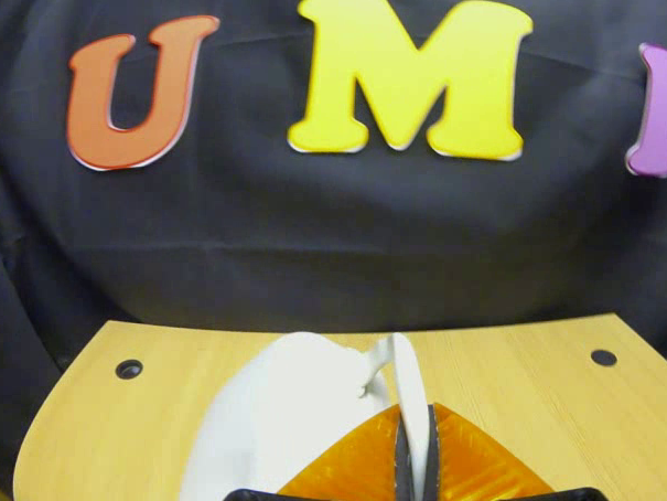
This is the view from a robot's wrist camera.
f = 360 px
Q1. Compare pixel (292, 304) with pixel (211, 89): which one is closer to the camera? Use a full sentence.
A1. Between pixel (292, 304) and pixel (211, 89), the one more in the foreground is pixel (211, 89).

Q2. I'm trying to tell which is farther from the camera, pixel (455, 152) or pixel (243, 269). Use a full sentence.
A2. Between pixel (455, 152) and pixel (243, 269), the object deeper in the scene is pixel (243, 269).

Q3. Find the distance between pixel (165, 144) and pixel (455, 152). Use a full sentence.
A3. Measured point to point, pixel (165, 144) and pixel (455, 152) are 46.0 centimeters apart.

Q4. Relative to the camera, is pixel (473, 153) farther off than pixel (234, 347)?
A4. no

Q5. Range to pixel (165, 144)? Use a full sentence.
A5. The camera sees pixel (165, 144) at a depth of 51.3 centimeters.

